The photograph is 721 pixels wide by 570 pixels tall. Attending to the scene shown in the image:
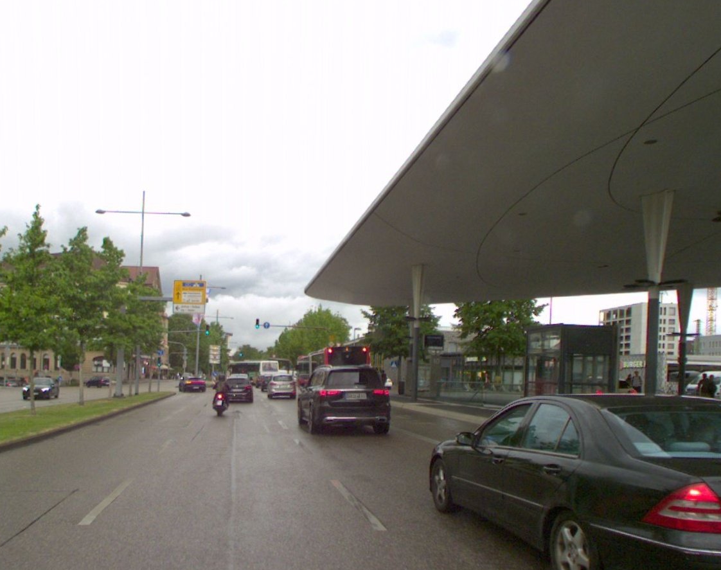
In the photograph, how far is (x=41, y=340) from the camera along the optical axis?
18.8 m

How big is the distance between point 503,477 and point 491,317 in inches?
2228

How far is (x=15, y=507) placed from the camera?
621 centimetres

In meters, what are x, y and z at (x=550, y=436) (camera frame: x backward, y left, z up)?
(-5.24, -1.42, -1.19)

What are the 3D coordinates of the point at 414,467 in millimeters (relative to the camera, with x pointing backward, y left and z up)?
(-10641, -854, -3022)

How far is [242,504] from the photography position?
274 inches

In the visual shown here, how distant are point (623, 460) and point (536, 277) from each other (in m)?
35.2

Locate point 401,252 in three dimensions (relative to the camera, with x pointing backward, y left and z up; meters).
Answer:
(-31.52, -1.64, 1.45)

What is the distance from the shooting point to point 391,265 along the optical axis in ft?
115

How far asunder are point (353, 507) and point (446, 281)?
111 ft

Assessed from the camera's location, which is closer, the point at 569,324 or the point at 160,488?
the point at 160,488

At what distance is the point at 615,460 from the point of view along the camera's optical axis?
433 centimetres

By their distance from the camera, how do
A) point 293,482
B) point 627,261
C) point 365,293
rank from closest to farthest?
1. point 293,482
2. point 627,261
3. point 365,293

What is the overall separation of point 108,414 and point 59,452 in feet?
30.9

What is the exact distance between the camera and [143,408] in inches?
1028

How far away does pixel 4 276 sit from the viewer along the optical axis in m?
15.4

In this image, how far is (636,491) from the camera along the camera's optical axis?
399 centimetres

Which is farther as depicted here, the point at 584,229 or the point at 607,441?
the point at 584,229

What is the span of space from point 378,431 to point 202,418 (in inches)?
292

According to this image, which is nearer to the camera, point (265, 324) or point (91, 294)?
point (91, 294)

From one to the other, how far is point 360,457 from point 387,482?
2.76 meters

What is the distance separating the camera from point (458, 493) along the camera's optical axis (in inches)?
262

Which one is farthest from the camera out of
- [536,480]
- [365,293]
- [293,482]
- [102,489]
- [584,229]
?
[365,293]
